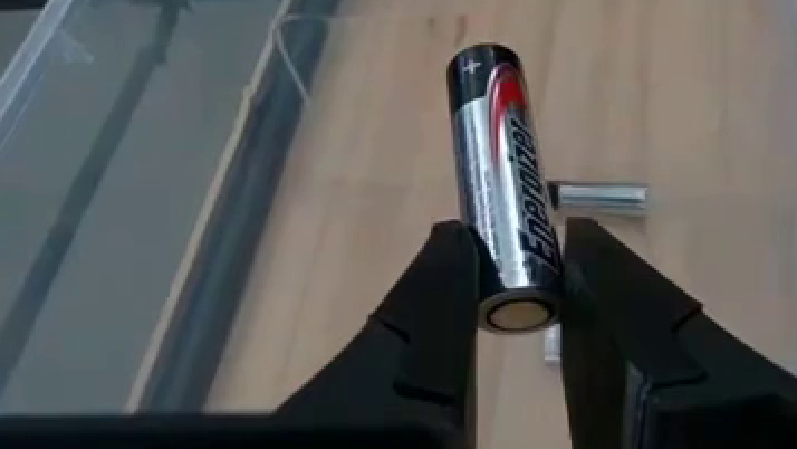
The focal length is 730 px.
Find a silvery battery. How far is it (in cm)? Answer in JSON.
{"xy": [505, 215], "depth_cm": 10.0}
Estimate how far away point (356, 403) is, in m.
0.06
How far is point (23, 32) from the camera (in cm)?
192.8
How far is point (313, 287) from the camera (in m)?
0.33
